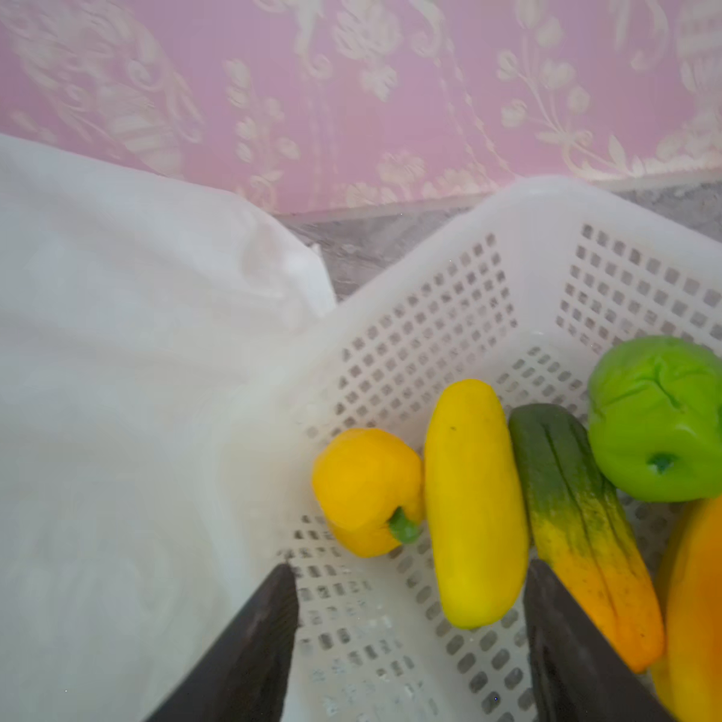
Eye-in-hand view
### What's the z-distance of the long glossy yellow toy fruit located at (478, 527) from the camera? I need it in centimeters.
20.6 cm.

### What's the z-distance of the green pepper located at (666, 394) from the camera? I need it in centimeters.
19.0 cm.

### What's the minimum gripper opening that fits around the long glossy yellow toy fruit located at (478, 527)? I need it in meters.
0.051 m.

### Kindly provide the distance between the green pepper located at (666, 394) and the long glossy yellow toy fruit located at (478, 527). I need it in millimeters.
109 mm.

